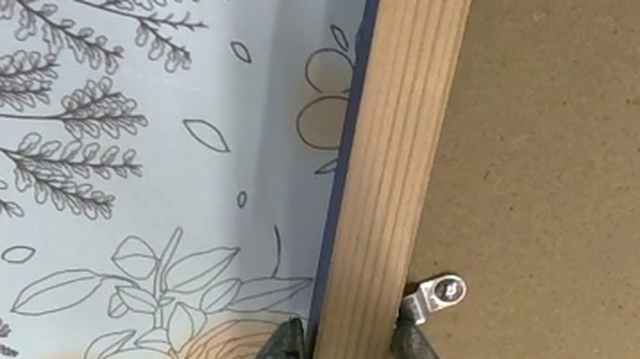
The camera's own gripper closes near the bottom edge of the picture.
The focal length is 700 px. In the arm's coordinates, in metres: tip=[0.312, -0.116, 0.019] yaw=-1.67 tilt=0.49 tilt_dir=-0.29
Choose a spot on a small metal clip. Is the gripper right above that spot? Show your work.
Small metal clip: pixel (442, 292)
Spot straight below the gripper: (349, 346)
Offset right in the picture ≈ 0.021 m
Offset up in the picture ≈ 0.008 m
Picture right, in the arm's axes = (cos(yaw), sin(yaw)) = (cos(-1.67), sin(-1.67)) = (-0.099, -0.995)
Picture up, in the arm's axes = (-sin(yaw), cos(yaw)) = (0.995, -0.099)
Move = offset right × picture right + offset up × picture up = 0.021 × (-0.099, -0.995) + 0.008 × (0.995, -0.099) = (0.006, -0.022) m
New position = tip + move = (0.312, -0.116) + (0.006, -0.022) = (0.318, -0.138) m
Length of the move = √(0.006² + (-0.022)²) = 0.023 m
Lined up (within 0.02 m)? 0.023 ≥ 0.02, so no
